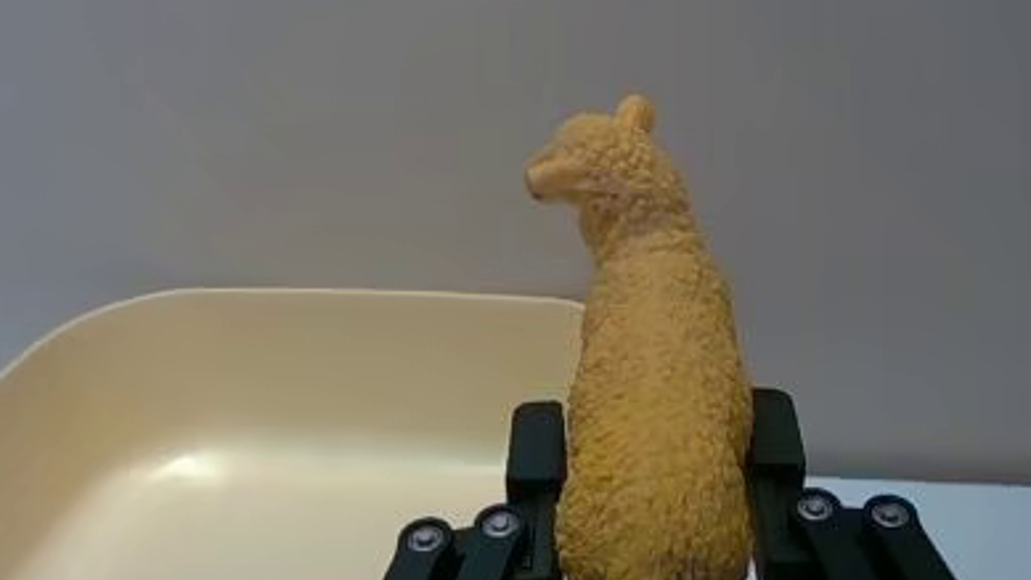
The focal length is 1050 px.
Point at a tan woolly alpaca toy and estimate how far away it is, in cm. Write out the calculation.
Pixel: (653, 374)
Endpoints: (571, 378), (745, 364)
Apparent size = sqrt((745 - 571)**2 + (378 - 364)**2) = 175 px
Actual size ~ 2.8 cm
Distance from the camera = focal length * actual size / apparent size = 1050 * 2.8 / 175 = 16.8 cm
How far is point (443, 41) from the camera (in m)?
0.363
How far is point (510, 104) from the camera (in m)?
0.373
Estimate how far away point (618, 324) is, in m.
0.168
